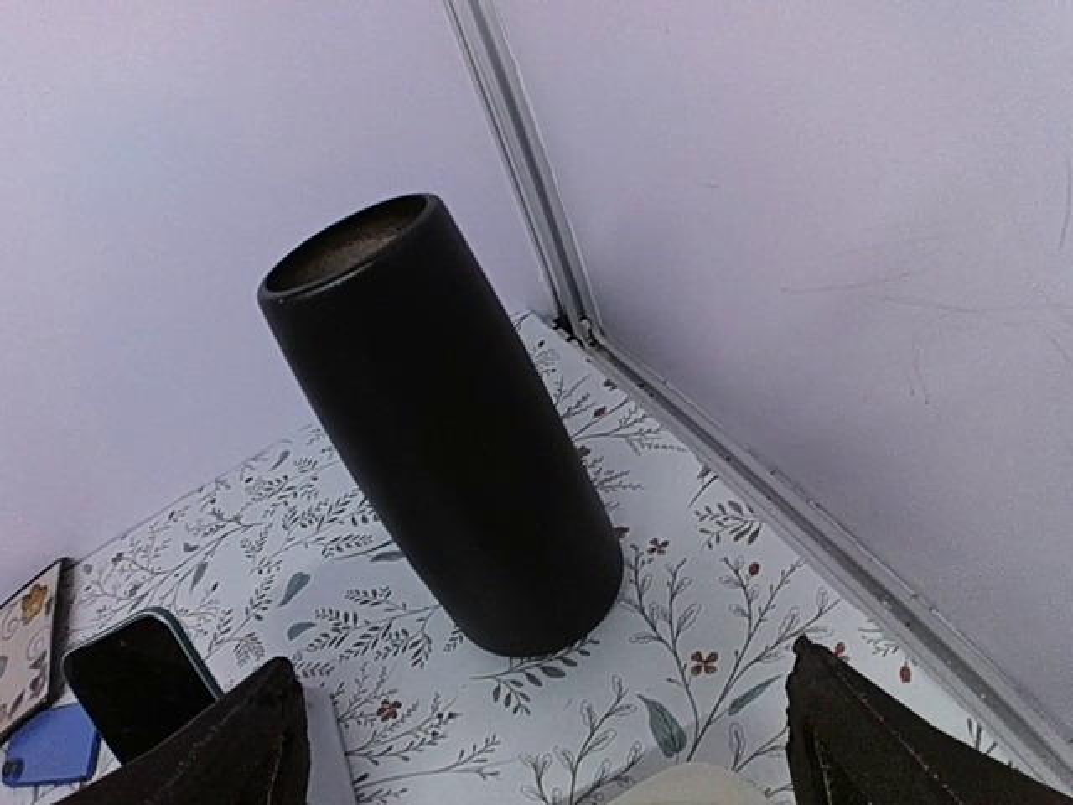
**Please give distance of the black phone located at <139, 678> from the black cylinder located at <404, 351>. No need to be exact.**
~172 mm

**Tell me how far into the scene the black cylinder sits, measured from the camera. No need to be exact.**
~172 mm

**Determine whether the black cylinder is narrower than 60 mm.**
No

